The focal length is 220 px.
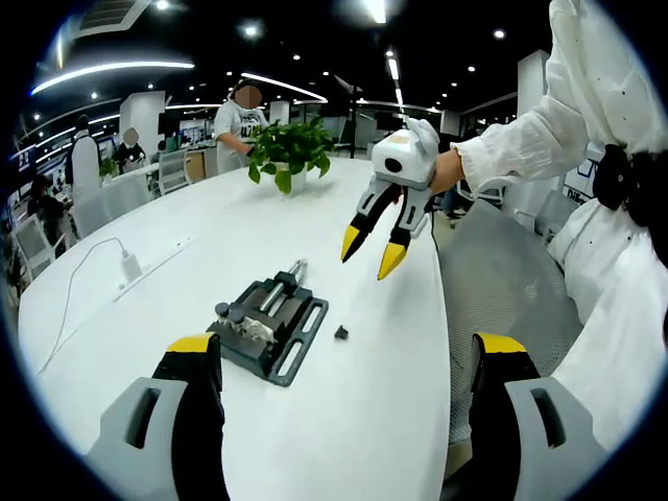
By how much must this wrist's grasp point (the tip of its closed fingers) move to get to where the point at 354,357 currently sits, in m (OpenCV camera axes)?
(0.011, 0.083, 0.133)

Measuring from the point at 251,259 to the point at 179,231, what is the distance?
306 mm

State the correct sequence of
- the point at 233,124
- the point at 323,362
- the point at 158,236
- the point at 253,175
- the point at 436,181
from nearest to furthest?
1. the point at 323,362
2. the point at 436,181
3. the point at 158,236
4. the point at 253,175
5. the point at 233,124

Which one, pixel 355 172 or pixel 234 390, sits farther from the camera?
pixel 355 172

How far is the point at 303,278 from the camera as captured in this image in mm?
386

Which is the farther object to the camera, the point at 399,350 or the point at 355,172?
the point at 355,172

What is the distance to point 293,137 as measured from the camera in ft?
2.28

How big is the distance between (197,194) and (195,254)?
1.859 ft

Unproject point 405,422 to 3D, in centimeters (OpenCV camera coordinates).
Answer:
(6.6, 18.9, 17.0)

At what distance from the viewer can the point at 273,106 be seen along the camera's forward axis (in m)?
4.78

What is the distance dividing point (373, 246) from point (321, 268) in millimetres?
146

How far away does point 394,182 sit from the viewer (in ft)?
0.94

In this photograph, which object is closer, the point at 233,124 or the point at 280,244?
the point at 280,244

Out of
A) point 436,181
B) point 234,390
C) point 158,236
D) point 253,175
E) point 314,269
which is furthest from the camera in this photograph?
point 253,175

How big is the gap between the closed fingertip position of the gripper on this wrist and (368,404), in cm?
14.1

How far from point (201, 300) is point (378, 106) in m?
5.97

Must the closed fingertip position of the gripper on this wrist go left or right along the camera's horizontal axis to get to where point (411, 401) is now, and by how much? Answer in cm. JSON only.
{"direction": "right", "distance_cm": 7.4}

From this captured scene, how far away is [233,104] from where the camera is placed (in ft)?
4.00

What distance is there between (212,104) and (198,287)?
624.0 cm

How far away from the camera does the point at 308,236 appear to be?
527 millimetres

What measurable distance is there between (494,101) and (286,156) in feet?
16.01

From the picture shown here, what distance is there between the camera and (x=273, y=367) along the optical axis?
0.22 m

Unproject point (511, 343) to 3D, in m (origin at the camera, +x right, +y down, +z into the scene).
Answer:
(0.083, 0.050, 0.076)

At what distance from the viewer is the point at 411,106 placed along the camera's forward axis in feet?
16.25

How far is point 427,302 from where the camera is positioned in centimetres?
34.6

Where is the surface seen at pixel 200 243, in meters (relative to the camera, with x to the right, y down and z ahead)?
(-0.345, 0.001, 0.458)

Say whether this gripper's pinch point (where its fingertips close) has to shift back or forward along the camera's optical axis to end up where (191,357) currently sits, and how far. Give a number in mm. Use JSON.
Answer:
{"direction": "back", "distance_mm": 50}
